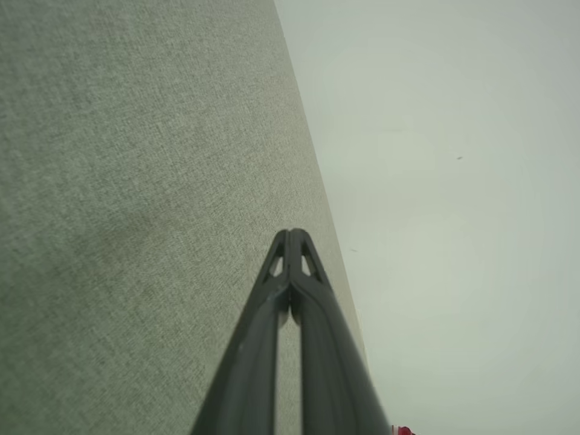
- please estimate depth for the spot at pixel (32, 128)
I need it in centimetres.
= 9.5
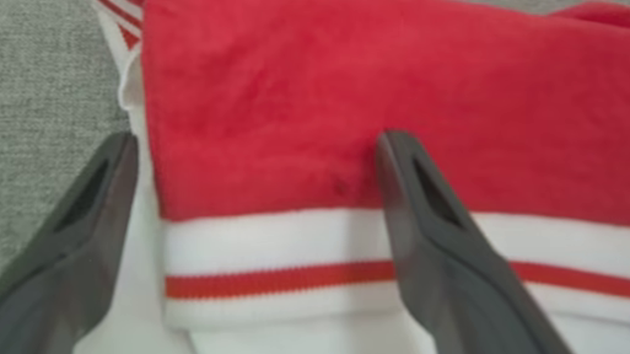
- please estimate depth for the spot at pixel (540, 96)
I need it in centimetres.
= 13.2
